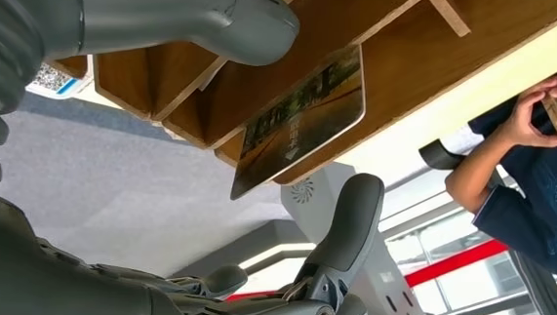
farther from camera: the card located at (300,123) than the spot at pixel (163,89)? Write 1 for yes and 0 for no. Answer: 0
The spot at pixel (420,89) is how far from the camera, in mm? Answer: Roughly 139 mm.
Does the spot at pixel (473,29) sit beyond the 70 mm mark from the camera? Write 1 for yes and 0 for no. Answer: 1
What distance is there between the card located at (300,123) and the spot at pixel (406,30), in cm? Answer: Straight line: 5.4 cm.
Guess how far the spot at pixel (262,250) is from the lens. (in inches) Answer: 136.0 in from the camera.
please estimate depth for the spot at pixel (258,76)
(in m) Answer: The camera is 0.153 m from the spot at pixel (258,76).
